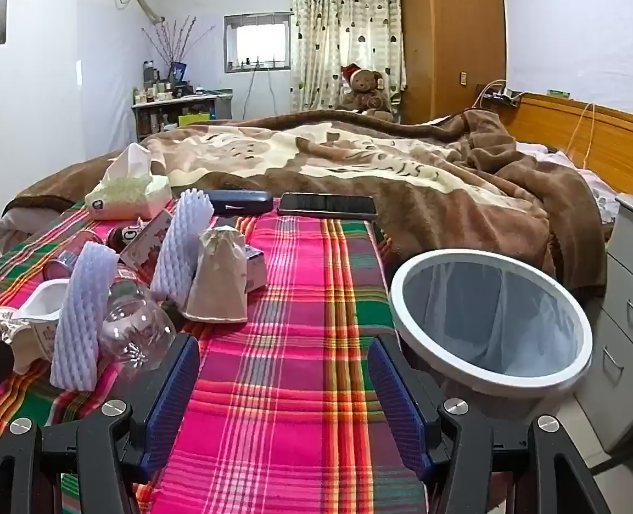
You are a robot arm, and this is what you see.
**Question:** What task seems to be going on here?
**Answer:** Probably clearing trash off the table

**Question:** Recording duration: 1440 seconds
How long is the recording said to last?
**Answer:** 1440 seconds

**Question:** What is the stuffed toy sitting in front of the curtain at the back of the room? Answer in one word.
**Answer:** Bear

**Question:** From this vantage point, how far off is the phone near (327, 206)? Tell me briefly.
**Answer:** Approximately 55.0 centimeters.

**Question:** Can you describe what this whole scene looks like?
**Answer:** A bedroom is seen from behind a pair of dark gripper jaws, with a table covered in a bright pink plaid cloth in front. Assorted packaging and other items sit on the left of the table, and a lined bin stands to its right. Behind them is a bed with a brown patterned blanket, and farther back are a small window, a curtain and a wooden wardrobe.

